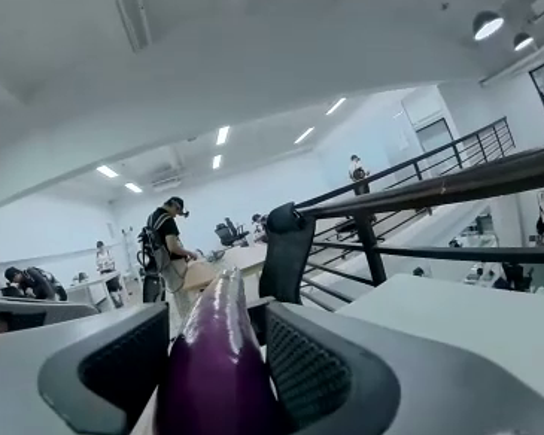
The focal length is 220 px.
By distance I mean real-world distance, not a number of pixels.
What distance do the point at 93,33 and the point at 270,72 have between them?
2.101m

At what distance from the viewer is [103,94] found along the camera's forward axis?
6.032 ft

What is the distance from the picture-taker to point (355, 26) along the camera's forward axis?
277.4cm

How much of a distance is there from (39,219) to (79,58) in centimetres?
337.4

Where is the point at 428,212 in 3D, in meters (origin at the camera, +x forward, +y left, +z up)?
(3.570, -2.640, 0.045)

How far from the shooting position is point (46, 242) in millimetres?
3061

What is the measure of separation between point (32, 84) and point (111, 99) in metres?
1.105

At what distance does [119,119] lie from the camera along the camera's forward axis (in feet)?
6.350

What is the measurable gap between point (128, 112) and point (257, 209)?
4449mm

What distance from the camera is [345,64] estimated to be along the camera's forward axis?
2.797 m

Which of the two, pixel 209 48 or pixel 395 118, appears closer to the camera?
pixel 209 48

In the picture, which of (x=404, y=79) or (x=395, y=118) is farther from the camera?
(x=395, y=118)

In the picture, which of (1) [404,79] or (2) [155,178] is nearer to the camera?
(1) [404,79]

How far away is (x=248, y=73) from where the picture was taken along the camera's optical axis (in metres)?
2.370

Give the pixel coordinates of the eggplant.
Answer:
(216,392)

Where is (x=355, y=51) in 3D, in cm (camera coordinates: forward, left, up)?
(283.0, -134.5, 239.0)

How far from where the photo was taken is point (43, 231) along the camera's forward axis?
302.7 cm

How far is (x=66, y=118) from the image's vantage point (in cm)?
171.1
